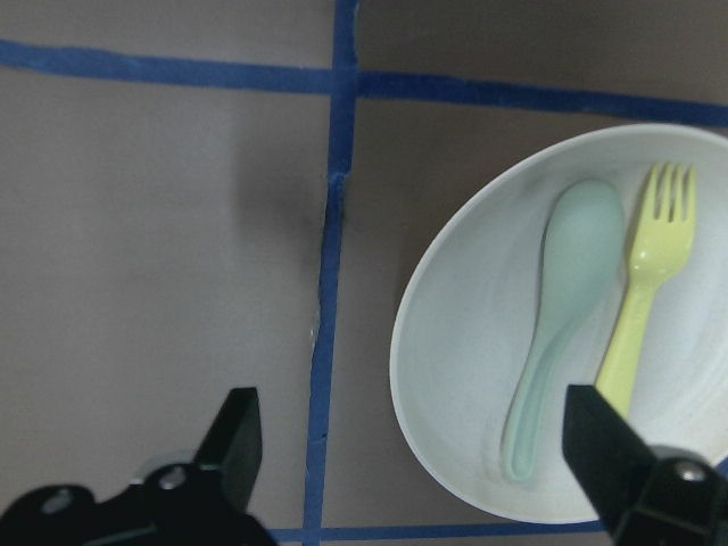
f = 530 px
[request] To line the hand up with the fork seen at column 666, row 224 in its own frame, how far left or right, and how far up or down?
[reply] right: 113 millimetres, up: 43 millimetres
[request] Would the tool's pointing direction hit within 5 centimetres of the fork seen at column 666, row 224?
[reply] no
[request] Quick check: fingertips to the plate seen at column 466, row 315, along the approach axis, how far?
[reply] ~92 millimetres
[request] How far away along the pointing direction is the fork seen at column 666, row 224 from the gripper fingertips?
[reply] ~82 millimetres
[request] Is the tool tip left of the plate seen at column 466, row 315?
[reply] yes
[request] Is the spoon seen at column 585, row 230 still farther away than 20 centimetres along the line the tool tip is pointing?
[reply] no
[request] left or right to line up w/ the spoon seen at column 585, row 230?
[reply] right
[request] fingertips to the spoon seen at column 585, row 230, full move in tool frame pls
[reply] right: 77 millimetres, up: 41 millimetres, forward: 79 millimetres
